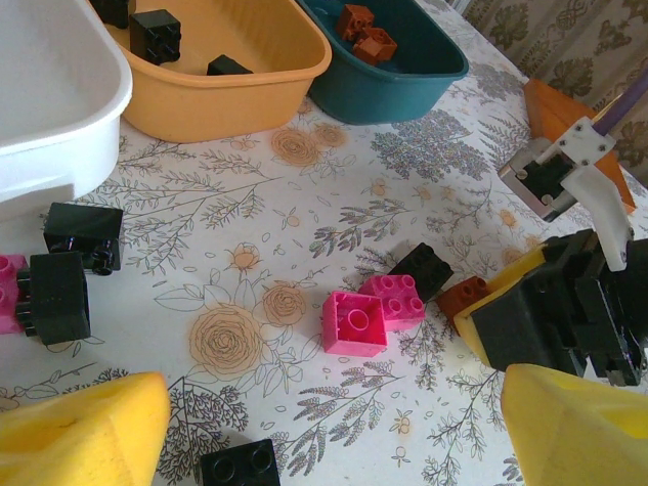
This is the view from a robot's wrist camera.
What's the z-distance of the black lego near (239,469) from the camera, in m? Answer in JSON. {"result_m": 0.168}
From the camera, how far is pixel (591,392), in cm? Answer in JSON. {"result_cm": 7.4}
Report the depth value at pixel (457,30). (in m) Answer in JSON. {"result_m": 0.618}
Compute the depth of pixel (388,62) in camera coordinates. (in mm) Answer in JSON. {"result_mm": 453}
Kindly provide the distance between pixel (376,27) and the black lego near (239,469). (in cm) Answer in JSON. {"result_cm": 47.2}
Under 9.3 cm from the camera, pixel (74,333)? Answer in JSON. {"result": false}
